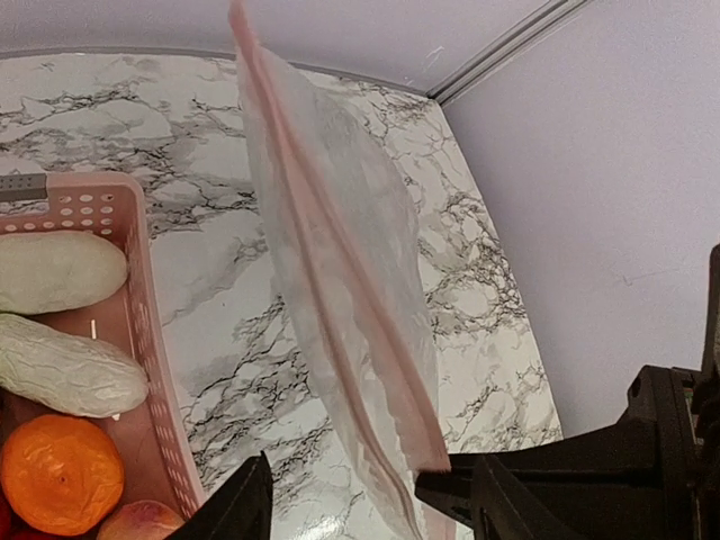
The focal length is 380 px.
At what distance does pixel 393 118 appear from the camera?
54.6 centimetres

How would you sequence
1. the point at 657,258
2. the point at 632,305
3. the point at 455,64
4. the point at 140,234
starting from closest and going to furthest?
the point at 140,234, the point at 657,258, the point at 632,305, the point at 455,64

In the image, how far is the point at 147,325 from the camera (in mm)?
197

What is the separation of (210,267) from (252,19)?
304 mm

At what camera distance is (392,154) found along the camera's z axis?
509mm

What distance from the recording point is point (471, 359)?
1.570 feet

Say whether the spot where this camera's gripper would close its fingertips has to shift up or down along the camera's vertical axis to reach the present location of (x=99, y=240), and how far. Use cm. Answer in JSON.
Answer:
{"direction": "up", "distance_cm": 7.9}

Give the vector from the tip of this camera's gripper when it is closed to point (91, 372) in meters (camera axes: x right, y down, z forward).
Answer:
(-0.165, 0.004, 0.087)

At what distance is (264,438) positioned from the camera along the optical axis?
286 mm

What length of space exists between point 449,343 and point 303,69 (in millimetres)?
411

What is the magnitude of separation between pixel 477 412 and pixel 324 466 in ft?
0.759

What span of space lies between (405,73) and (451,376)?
491mm

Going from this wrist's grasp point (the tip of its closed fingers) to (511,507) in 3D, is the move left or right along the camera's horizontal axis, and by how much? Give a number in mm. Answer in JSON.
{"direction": "right", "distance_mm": 28}

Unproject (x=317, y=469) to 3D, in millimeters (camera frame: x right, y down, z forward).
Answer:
(-44, 169, 304)

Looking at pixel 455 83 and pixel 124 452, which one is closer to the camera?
pixel 124 452

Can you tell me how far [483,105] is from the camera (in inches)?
25.02

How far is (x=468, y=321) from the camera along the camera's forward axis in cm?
49.9

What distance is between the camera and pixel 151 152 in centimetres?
29.8

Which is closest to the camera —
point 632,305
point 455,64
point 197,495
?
point 197,495

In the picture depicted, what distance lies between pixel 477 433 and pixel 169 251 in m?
0.407

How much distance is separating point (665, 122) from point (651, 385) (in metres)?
0.538

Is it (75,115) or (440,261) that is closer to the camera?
(75,115)

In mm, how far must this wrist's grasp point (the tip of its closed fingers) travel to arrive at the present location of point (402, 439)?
26

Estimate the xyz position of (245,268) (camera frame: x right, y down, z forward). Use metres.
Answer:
(-0.108, -0.008, 0.326)

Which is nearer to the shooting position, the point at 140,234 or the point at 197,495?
the point at 197,495

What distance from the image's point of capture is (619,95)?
0.456 m

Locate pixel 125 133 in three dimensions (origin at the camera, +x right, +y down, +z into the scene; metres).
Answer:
(-0.223, -0.133, 0.285)
